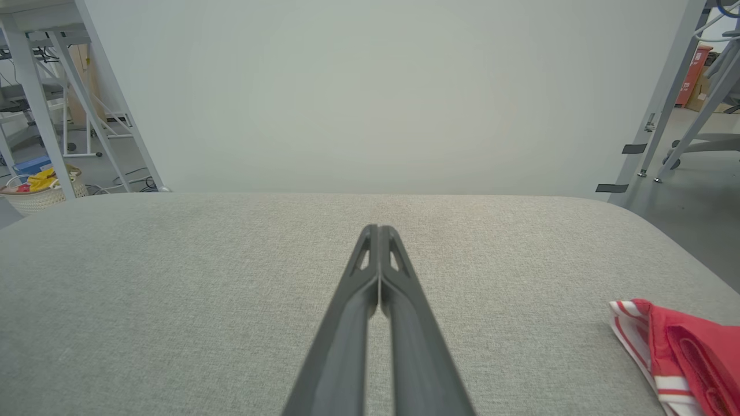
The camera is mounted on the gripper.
Query: Would you say the point at <195, 354> or the point at <537, 104> is farther from the camera?
Result: point at <537, 104>
Query: I need to know if the point at <425, 148> is closer than 0.3 m to the camera. Yes or no?
Result: No.
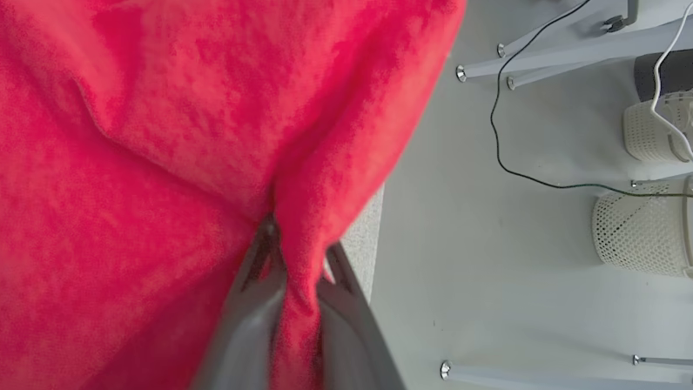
Query: Would you say the point at <7, 269> or the point at <460, 188> is farther from the camera?
Result: point at <460, 188>
Query: I need to know if the point at <545, 203> is closer than 0.78 m to the camera. Yes or no?
Result: No.
